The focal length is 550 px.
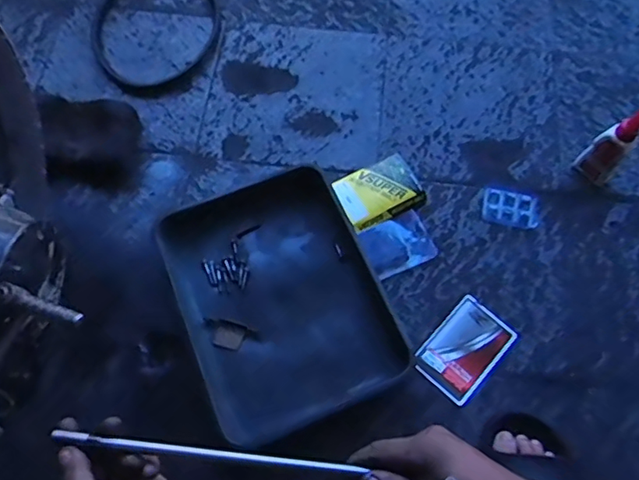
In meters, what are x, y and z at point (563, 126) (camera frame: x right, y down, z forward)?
(0.403, -0.187, 0.908)

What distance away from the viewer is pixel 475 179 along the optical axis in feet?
2.852

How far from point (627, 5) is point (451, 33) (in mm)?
339

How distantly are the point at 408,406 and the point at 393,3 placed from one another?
2.339 feet

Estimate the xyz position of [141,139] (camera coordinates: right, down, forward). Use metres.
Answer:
(-0.288, -0.163, 0.889)

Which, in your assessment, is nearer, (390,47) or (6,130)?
(6,130)

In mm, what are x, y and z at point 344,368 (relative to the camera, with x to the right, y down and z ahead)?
(33, 172, 737)

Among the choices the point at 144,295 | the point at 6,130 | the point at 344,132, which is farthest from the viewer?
the point at 344,132

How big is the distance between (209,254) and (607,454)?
23.42 inches

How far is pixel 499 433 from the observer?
2.319ft

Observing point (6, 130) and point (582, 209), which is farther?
point (582, 209)

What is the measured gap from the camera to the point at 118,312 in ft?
2.604

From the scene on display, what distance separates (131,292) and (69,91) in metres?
0.378

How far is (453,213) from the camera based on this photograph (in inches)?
33.36

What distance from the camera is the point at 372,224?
82.7 cm

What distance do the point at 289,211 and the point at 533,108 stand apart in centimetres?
45.1

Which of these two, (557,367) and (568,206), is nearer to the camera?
(557,367)

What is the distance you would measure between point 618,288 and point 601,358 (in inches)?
4.34

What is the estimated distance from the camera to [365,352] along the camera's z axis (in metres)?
0.739

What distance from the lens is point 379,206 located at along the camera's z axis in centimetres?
83.1

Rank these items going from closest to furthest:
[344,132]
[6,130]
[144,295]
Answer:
[6,130] → [144,295] → [344,132]

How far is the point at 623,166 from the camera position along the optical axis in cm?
87.7

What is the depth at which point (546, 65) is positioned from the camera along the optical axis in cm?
95.7
